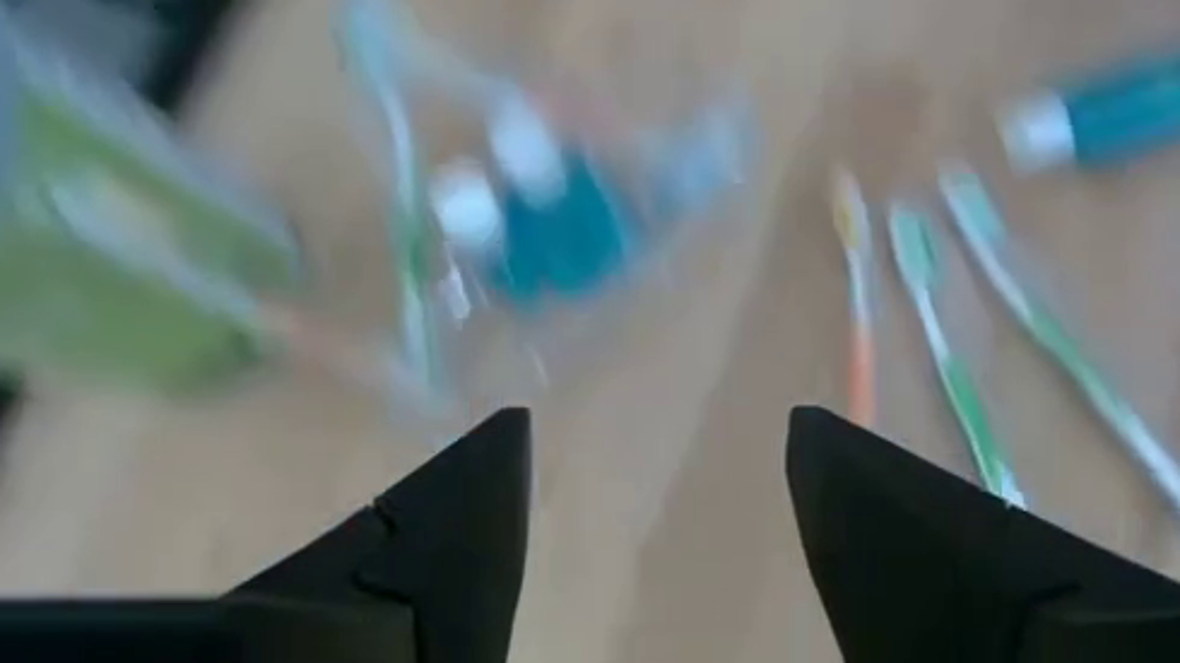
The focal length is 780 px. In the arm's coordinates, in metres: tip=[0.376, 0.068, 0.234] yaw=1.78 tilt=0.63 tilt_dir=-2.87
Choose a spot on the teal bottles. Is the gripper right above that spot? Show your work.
Teal bottles: at (543, 215)
Spot straight below the gripper: (633, 494)
Offset right in the picture ≈ -0.033 m
Offset up in the picture ≈ 0.099 m
Picture right, in the arm's axes = (cos(yaw), sin(yaw)) = (cos(1.78), sin(1.78)) = (-0.208, 0.978)
Picture up, in the arm's axes = (-sin(yaw), cos(yaw)) = (-0.978, -0.208)
Move = offset right · picture right + offset up · picture up = -0.033 · (-0.208, 0.978) + 0.099 · (-0.978, -0.208) = (-0.090, -0.053) m
New position = tip + move = (0.376, 0.068) + (-0.090, -0.053) = (0.286, 0.015) m
Length of the move = √((-0.090)² + (-0.053)²) = 0.104 m
Lined up (within 0.02 m)? 0.104 ≥ 0.02, so no
